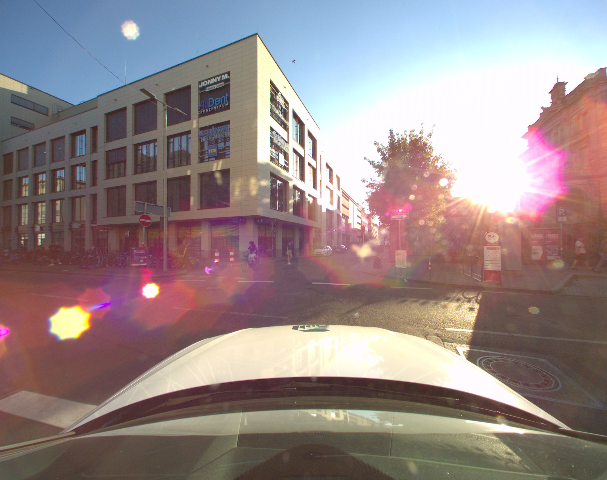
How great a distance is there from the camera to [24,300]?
254 inches

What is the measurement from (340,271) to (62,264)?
65.5 feet

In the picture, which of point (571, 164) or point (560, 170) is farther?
point (571, 164)

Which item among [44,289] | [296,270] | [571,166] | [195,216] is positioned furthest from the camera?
[571,166]

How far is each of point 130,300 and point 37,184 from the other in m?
48.4

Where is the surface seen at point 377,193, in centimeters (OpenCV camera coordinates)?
(530, -338, 1731)

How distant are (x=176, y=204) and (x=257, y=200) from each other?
44060 millimetres

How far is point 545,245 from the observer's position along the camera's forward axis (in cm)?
1367

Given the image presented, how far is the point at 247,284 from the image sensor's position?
8582mm

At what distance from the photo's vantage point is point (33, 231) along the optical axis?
3509 centimetres

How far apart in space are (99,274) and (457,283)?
53.4 ft

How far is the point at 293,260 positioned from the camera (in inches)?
914

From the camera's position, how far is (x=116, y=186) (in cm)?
2573

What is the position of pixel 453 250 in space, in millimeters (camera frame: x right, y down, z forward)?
(10305, 840, 16012)

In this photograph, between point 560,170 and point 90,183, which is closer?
point 560,170

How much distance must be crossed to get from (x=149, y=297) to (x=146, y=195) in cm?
6290

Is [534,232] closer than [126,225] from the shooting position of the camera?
Yes

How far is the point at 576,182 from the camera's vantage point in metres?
23.7

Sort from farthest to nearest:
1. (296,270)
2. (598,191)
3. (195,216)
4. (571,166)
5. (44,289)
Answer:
(571,166) > (598,191) > (195,216) > (296,270) > (44,289)

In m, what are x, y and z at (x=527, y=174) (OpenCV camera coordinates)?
(36.07, -10.43, 37.31)

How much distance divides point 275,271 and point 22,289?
9.77 m

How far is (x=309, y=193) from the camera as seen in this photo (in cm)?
3037

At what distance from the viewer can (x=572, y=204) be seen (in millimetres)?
26266
